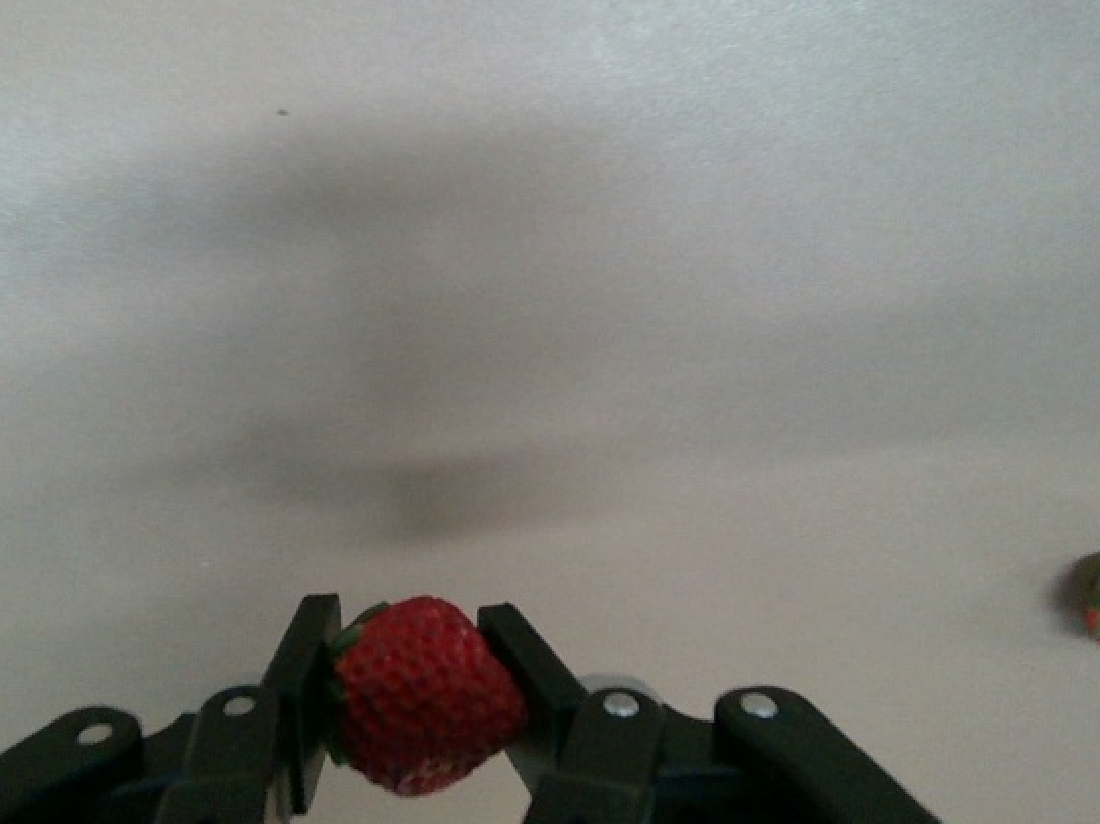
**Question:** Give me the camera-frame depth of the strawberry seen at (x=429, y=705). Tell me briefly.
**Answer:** About 5.0 inches.

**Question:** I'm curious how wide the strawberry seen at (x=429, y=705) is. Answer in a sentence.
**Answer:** I'd say 1.2 inches.

